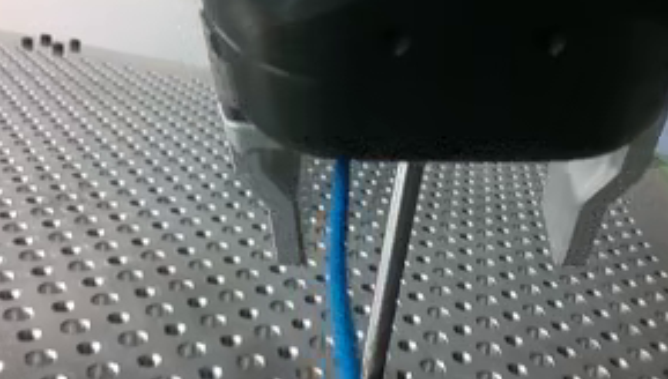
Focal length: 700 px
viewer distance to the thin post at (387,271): 20.9 centimeters
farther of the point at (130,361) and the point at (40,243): The point at (40,243)
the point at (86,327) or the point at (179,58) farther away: The point at (179,58)
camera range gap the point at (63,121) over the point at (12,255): 17.3 centimeters
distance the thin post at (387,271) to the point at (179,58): 99.9 centimeters
